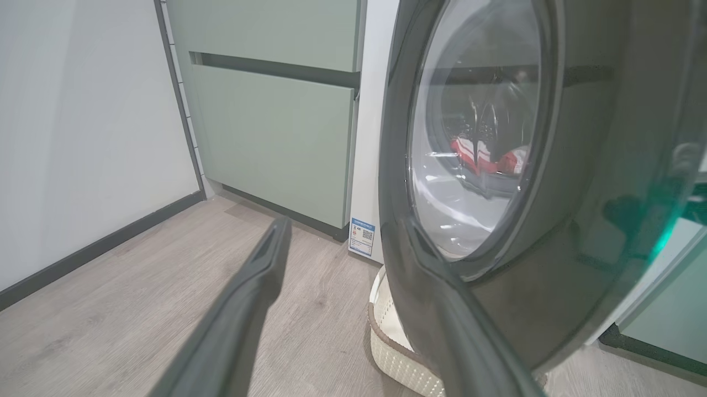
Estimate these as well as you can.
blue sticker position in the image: (361, 237)
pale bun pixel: Not in frame
